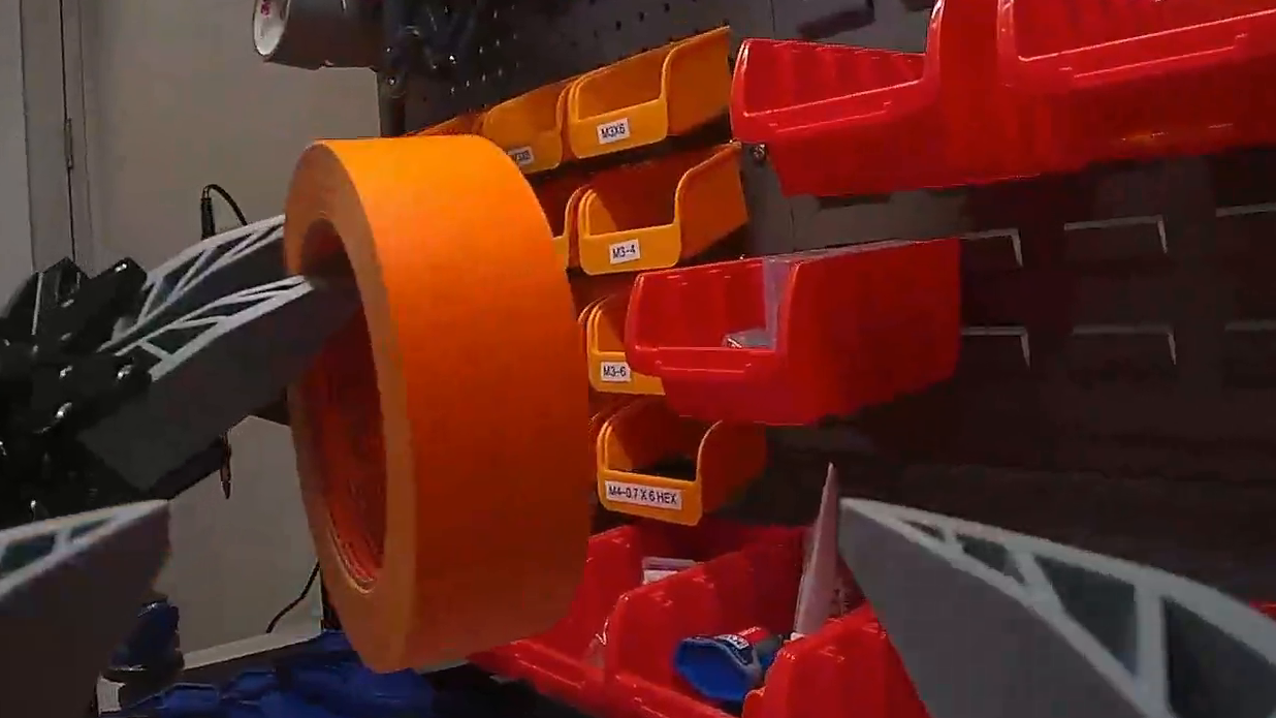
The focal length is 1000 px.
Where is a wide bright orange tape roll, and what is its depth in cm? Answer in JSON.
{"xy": [444, 457], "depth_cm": 18.1}
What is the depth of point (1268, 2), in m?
0.378
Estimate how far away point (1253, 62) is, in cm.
27.6
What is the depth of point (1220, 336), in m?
0.420
